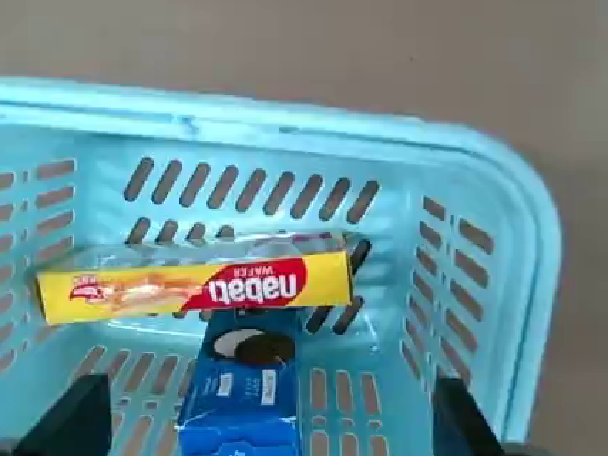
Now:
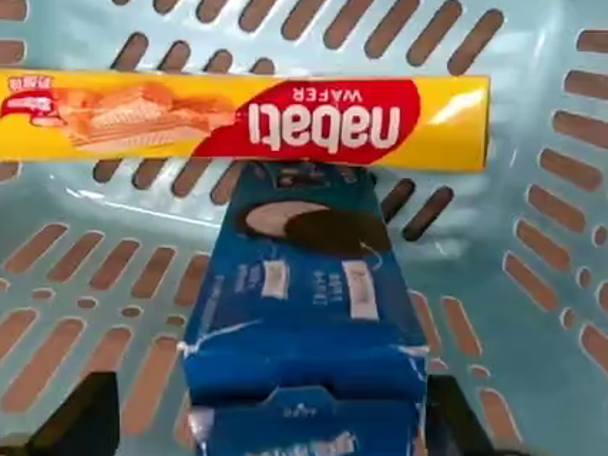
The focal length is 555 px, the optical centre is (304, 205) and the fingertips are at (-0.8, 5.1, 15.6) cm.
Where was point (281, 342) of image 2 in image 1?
[224, 421]
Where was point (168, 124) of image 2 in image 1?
[164, 296]
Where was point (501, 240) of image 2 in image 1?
[398, 331]
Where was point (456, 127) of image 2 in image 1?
[329, 282]
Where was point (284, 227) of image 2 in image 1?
[234, 350]
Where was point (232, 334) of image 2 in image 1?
[200, 418]
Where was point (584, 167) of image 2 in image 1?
[427, 287]
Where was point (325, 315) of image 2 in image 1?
[247, 404]
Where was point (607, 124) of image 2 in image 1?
[434, 262]
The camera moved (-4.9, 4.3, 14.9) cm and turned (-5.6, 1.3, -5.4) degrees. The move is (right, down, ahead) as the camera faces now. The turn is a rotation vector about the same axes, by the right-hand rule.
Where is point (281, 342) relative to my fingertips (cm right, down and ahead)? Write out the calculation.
Same point in image 1: (224, 421)
Lens distortion: small
Without the rotation = (224, 421) rotated by (5.6, -1.3, 5.4) degrees = (197, 353)
Parallax in x = 197 − 281 = -84 px
Pixels from centre = 197 − 304 = -107 px
Depth = (focal length × move right − pixels from centre × move ahead) ÷ parallax = (555 × (-4.9) − (-107) × 14.9) ÷ (-84) = (-2719.5 − (-1594.3)) ÷ (-84) = -1125.2 ÷ (-84) = 13.4 cm
Right of the camera = (x − centre x) × depth ÷ focal length = (281 − 304) × 13.4 ÷ 555 = -0.6 cm
Down from the camera = (y − centre y) × depth ÷ focal length = (342 − 205) × 13.4 ÷ 555 = 3.3 cm
Offset = (right, down, depth) − fingertips = (-0.6, 3.3, 13.4) − (-0.8, 5.1, 15.6) = (0.2, -1.8, -2.2) cm
If I closed now, would that point be between the fingertips? no
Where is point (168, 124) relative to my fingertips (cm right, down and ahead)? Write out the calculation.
Same point in image 1: (164, 296)
Lens distortion: small
Without the rotation = (164, 296) rotated by (5.6, -1.3, 5.4) degrees = (147, 227)
Parallax in y = 227 − 124 = 103 px
Pixels from centre = 227 − 205 = 22 px
Depth = (focal length × move down − pixels from centre × move ahead) ÷ parallax = (555 × 4.3 − 22 × 14.9) ÷ 103 = (2386.5 − 327.8) ÷ 103 = 2058.7 ÷ 103 = 20.0 cm
Right of the camera = (x − centre x) × depth ÷ focal length = (168 − 304) × 20.0 ÷ 555 = -4.9 cm
Down from the camera = (y − centre y) × depth ÷ focal length = (124 − 205) × 20.0 ÷ 555 = -2.9 cm
Offset = (right, down, depth) − fingertips = (-4.9, -2.9, 20.0) − (-0.8, 5.1, 15.6) = (-4.1, -8.0, 4.4) cm
If I closed now, would that point be between the fingertips? no
